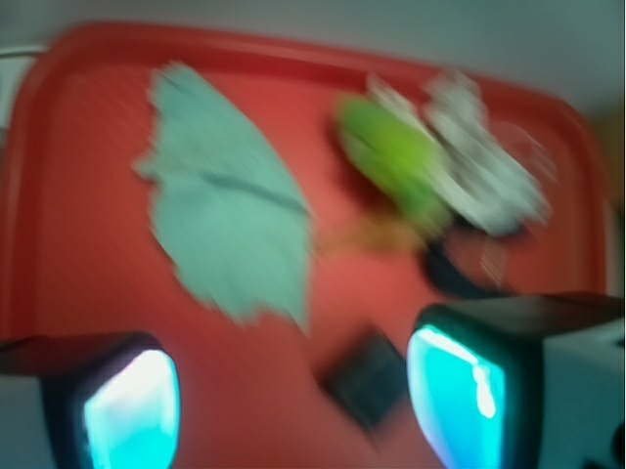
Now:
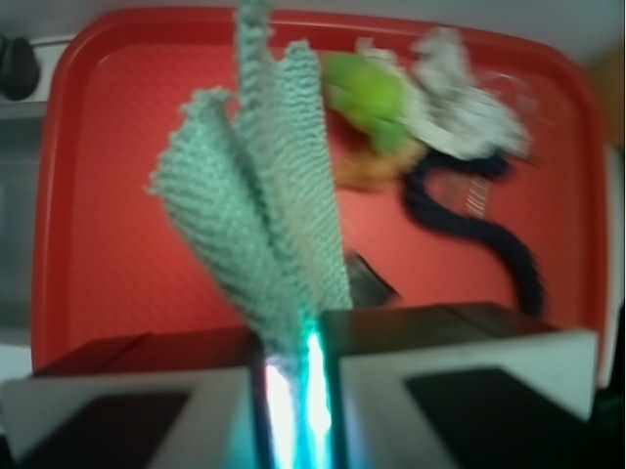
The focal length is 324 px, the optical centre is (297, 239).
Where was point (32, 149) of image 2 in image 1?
out of view
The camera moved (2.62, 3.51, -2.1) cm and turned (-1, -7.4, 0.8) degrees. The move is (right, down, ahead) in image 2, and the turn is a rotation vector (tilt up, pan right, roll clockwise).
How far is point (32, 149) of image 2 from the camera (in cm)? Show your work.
In image 1: out of view, so can't triangulate
Depth by eye ≈ 20.1 cm
